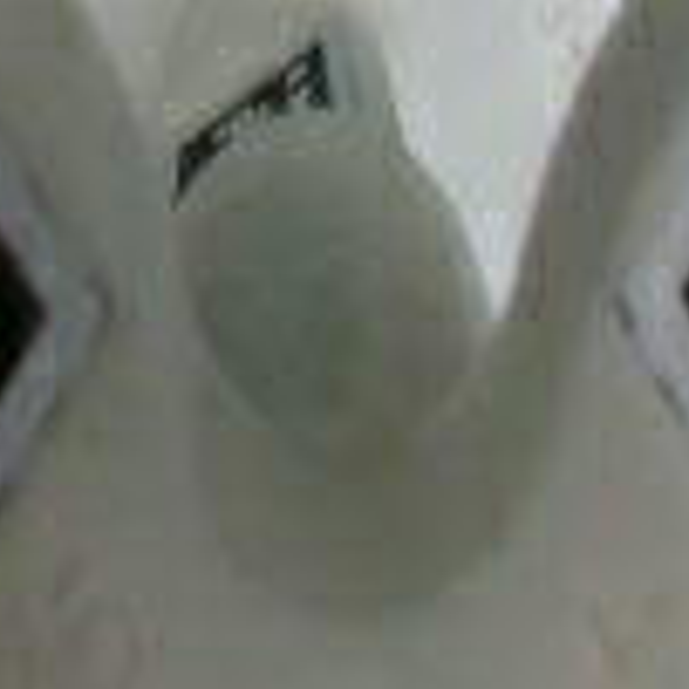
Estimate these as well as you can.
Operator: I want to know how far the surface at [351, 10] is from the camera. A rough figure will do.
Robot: ~16 cm
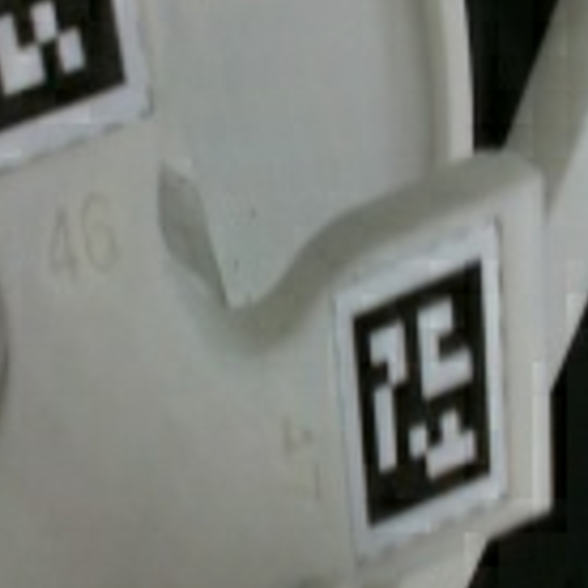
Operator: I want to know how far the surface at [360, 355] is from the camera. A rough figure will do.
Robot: ~10 cm
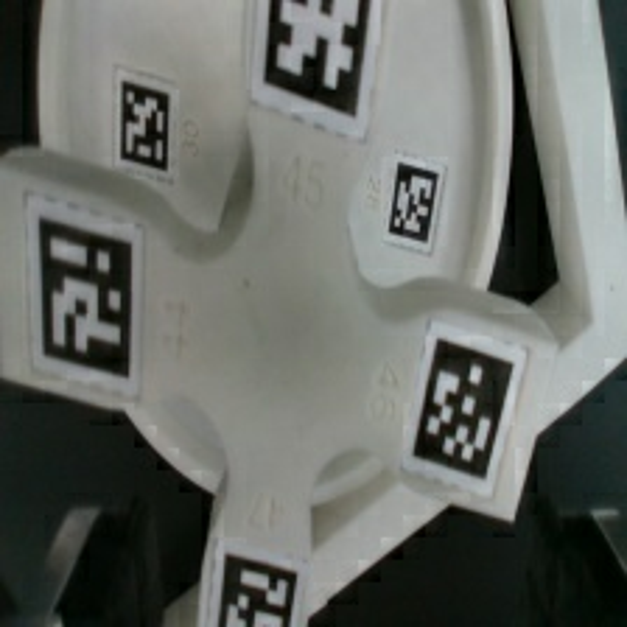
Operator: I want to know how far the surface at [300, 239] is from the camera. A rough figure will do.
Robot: ~10 cm
